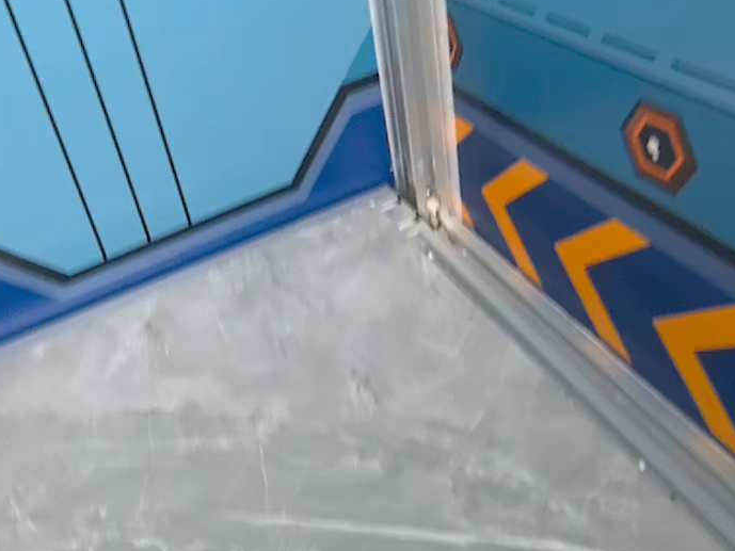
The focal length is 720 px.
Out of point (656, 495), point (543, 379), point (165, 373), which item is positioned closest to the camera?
point (656, 495)

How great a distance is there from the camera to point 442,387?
429mm

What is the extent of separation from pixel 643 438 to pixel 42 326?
406 millimetres

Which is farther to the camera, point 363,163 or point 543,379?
point 363,163

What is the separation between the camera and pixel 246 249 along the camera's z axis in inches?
22.08

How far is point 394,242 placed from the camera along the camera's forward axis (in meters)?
0.533

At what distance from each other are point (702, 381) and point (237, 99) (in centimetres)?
33.5

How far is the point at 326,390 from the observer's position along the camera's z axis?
1.429 feet

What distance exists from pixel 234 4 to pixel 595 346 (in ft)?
1.051

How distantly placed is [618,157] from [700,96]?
0.066 m

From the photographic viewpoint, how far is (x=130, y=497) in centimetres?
39.2

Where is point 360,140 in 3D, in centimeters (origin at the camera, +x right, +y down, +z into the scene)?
(-1.1, -10.6, 59.3)

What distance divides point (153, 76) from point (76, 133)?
0.223 feet

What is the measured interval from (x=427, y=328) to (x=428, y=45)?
0.197 metres

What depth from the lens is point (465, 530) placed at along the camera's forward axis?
36.4 centimetres

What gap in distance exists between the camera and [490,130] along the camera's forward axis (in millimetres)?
525

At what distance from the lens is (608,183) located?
43.5 cm

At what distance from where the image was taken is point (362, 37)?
1.799 ft

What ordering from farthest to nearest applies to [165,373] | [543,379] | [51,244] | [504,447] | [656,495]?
1. [51,244]
2. [165,373]
3. [543,379]
4. [504,447]
5. [656,495]

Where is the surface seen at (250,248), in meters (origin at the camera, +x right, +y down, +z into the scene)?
(-0.096, -0.021, 0.559)

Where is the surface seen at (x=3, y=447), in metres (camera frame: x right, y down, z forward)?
(-0.231, 0.103, 0.429)

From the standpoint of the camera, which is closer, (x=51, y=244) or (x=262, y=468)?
(x=262, y=468)

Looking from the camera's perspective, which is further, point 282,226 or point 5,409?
point 282,226
